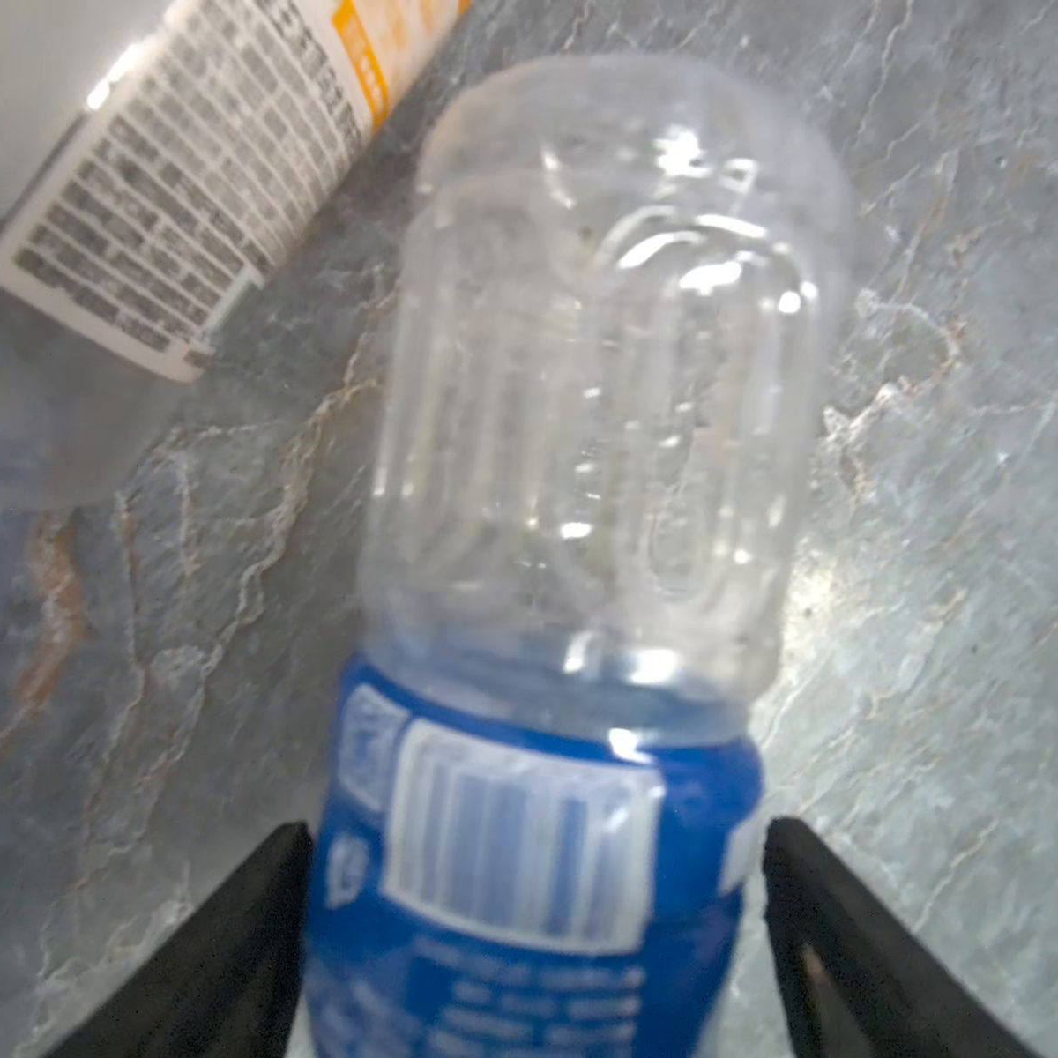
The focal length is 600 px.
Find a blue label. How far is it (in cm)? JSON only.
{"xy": [532, 868], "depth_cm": 6.1}
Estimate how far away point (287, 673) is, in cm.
12.0
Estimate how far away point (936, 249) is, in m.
0.131
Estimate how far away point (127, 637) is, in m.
0.117
